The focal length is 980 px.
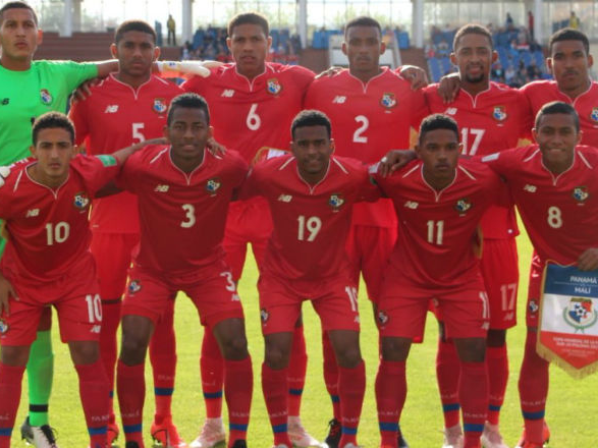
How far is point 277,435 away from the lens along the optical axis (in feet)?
17.7

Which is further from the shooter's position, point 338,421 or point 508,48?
point 508,48

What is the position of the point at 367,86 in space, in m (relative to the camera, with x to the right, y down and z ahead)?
(0.42, -0.86, 6.09)

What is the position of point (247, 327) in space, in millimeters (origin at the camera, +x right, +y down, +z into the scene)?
(-467, 929, 8799)

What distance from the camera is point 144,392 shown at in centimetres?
538

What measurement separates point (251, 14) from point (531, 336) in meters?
2.60

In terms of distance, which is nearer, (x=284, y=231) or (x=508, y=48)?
(x=284, y=231)

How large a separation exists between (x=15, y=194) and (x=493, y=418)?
301 cm

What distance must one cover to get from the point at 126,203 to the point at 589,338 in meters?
2.76

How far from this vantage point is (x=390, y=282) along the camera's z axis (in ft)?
18.1

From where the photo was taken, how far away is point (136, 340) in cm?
523

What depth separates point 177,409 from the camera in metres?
6.39

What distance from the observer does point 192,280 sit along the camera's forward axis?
18.0 ft

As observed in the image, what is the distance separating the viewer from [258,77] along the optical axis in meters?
6.17

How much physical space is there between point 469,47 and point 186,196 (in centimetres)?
188

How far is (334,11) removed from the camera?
5037 centimetres

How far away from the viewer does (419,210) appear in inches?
214

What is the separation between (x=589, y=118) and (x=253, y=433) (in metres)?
2.72

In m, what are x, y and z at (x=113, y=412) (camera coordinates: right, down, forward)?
(-1.13, 1.15, 5.95)

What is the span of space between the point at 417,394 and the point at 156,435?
1.87 metres
